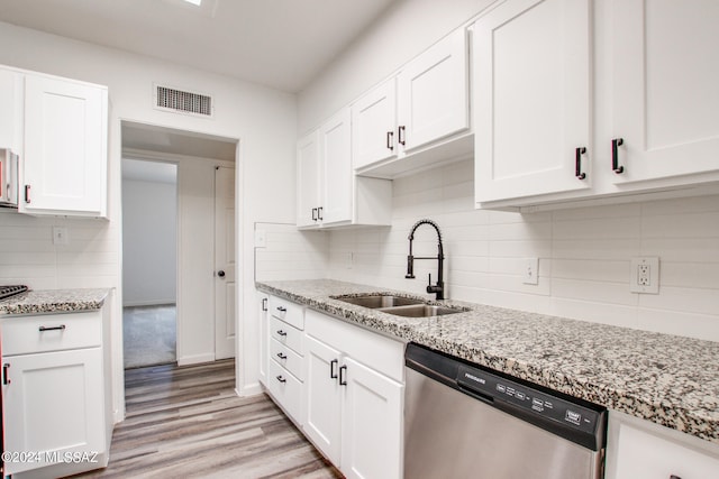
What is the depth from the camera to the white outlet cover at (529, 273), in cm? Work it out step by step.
Edges: (531, 257), (530, 285)
Physical size across the view ≈ 11.9 cm
Apparent size = √((531 − 530)² + (285 − 257)²) = 28 px
Focal length ≈ 350 px
Depth = focal length × physical size / apparent size = 350 × 11.9 / 28 = 148.8 cm
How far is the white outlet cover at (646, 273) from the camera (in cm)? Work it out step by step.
Edges: (644, 256), (644, 294)
Physical size across the view ≈ 12.4 cm
Apparent size = 294 − 256 = 38 px
Depth = focal length × physical size / apparent size = 350 × 12.4 / 38 = 114.2 cm
